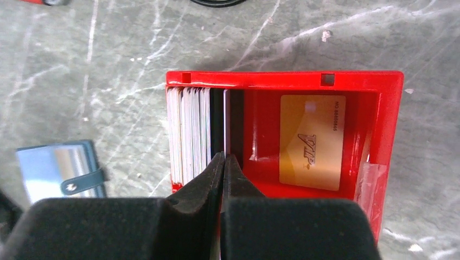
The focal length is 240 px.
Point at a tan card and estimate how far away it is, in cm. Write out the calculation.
Pixel: (312, 113)
Edges: (308, 186), (313, 95)
Span in pixels = √((313 - 308)² + (186 - 95)²) = 91 px
Actual span ≈ 7.8 cm
Distance from the camera = focal length · actual span / span in pixels = 240 · 7.8 / 91 = 20.6 cm
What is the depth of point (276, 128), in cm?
20.6
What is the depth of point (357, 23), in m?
0.181
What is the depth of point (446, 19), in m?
0.161
